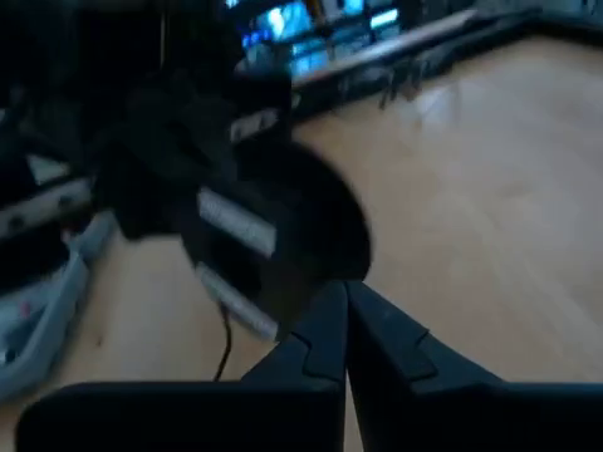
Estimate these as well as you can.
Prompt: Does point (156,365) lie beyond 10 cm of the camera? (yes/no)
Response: Yes

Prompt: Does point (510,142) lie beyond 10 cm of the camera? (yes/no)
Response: Yes

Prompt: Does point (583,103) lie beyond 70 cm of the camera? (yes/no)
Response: No

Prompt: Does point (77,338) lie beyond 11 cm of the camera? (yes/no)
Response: Yes

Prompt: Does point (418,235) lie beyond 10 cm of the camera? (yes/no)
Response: Yes

